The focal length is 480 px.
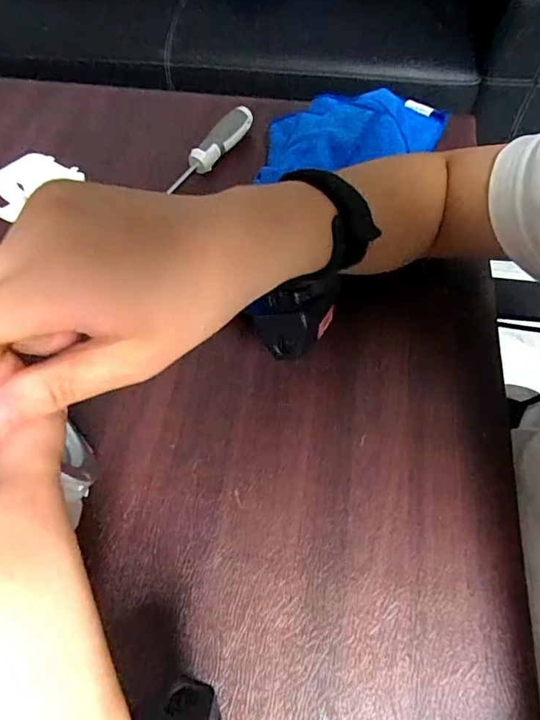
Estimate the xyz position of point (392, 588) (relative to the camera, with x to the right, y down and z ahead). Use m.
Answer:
(0.070, 0.131, 0.288)

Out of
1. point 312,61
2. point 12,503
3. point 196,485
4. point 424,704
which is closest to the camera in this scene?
point 12,503

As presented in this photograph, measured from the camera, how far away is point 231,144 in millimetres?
453

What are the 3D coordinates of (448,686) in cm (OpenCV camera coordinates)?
(9.4, 17.0, 26.7)

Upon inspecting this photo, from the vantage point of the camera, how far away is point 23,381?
154 mm

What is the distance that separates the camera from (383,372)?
0.334 meters

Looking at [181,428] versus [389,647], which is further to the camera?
[181,428]

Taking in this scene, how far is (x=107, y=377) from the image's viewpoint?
0.552 feet

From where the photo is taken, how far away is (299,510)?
308 mm

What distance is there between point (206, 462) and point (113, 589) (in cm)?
8.9

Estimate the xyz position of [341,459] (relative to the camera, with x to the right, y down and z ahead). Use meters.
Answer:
(0.046, 0.064, 0.321)

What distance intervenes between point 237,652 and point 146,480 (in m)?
0.111

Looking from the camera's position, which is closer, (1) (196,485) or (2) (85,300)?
(2) (85,300)

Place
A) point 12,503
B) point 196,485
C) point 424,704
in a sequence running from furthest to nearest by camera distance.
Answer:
point 196,485 → point 424,704 → point 12,503

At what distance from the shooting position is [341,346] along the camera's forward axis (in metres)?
0.335

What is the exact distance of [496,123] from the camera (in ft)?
3.880

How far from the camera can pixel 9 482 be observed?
0.477 feet

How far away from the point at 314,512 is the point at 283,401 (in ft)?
0.243

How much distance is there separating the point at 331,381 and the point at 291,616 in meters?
0.143

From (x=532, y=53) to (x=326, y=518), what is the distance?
1.241 metres

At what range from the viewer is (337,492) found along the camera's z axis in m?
0.312

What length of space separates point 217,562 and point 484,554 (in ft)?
0.518

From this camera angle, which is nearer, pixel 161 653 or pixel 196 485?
pixel 161 653
